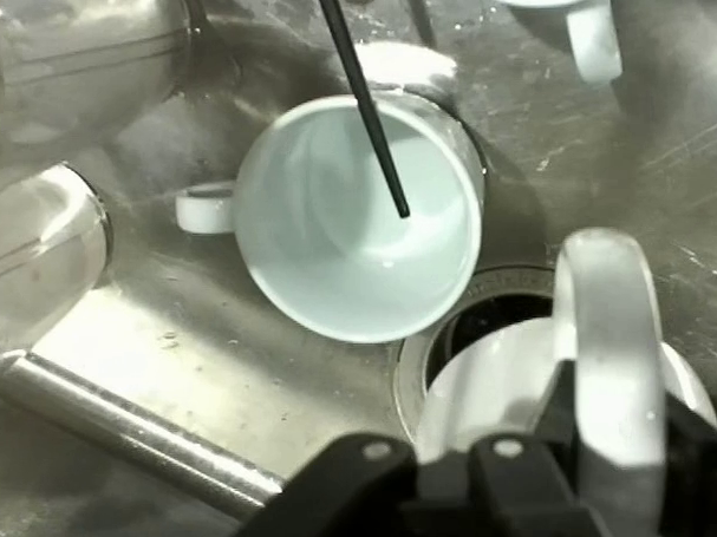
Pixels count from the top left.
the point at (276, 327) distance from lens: 404 millimetres
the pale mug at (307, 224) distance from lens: 349 millimetres
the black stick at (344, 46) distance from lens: 280 millimetres
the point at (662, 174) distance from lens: 337 millimetres
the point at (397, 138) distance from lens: 324 millimetres
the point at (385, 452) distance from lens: 123 millimetres
